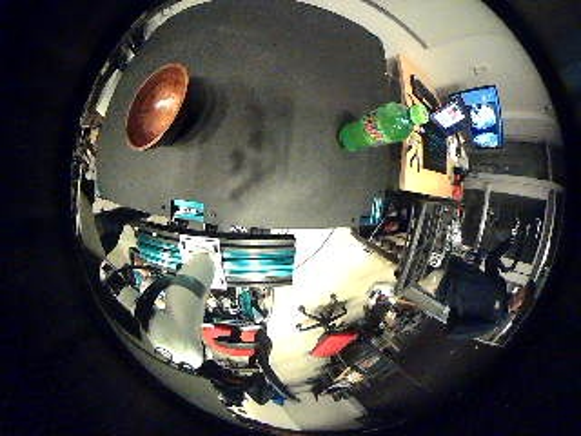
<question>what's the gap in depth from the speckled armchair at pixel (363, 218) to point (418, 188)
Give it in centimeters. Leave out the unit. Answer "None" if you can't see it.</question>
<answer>None</answer>
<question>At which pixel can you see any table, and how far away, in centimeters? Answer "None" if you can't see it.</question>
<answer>(271, 109), 28.6 cm</answer>
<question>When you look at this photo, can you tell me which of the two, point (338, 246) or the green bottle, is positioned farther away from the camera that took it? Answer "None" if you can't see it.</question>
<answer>point (338, 246)</answer>
